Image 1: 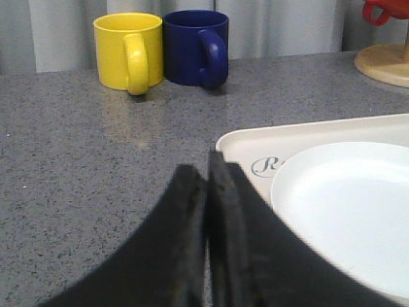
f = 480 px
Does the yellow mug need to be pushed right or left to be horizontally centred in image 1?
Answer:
right
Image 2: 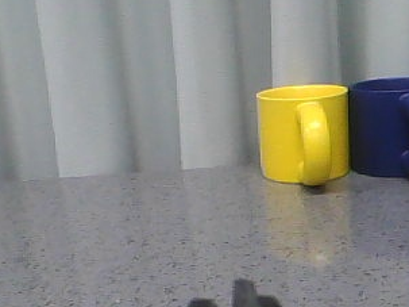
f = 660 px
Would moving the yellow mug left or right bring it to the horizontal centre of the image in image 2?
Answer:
left
